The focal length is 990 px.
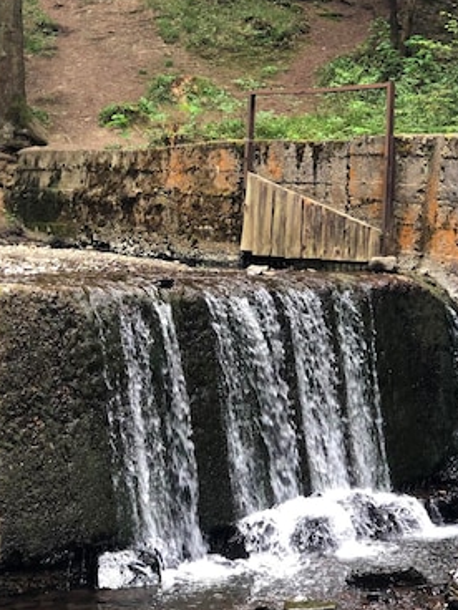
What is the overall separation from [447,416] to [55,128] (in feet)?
28.6

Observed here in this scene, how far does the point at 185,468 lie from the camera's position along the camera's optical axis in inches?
304

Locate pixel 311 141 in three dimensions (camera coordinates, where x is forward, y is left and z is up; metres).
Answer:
(10.86, -0.90, 1.80)

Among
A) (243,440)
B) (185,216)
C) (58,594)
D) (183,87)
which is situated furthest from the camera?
(183,87)

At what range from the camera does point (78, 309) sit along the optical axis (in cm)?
718

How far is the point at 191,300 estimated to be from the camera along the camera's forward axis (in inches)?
314

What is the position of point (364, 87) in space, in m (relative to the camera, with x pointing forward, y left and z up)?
(10.27, -1.41, 2.27)

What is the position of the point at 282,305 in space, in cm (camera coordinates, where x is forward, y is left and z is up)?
(869, -47, -1)

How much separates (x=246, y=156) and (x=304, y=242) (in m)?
1.31

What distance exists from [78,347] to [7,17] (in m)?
9.14

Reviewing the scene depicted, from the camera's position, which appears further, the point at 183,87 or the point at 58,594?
the point at 183,87

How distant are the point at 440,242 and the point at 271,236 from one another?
206cm

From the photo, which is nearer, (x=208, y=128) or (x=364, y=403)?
(x=364, y=403)

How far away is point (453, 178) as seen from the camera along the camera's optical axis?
960 centimetres

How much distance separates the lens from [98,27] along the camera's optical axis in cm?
2016

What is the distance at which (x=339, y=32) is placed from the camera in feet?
63.3

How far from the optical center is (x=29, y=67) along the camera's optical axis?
18.0 meters

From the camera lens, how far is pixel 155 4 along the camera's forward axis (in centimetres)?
2061

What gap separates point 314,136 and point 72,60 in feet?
24.9

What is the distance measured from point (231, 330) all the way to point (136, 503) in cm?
171

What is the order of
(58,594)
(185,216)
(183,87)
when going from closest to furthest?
(58,594) < (185,216) < (183,87)

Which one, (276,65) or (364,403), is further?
(276,65)

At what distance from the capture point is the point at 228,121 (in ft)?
47.9
